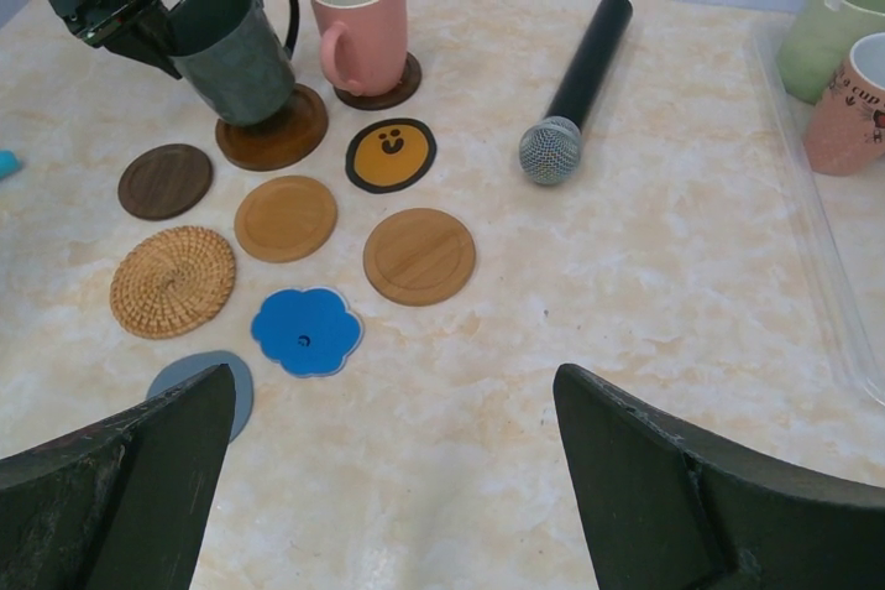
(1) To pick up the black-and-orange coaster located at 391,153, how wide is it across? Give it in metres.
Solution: 0.085 metres
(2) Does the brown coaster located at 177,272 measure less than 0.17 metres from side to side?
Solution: yes
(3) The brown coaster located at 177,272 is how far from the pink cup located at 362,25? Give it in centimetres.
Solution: Somewhere around 25.7 centimetres.
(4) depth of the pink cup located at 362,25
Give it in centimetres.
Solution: 44.1 centimetres or so.
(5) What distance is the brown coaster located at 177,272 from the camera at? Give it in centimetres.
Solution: About 44.7 centimetres.
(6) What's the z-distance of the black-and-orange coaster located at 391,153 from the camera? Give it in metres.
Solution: That's 0.491 metres.
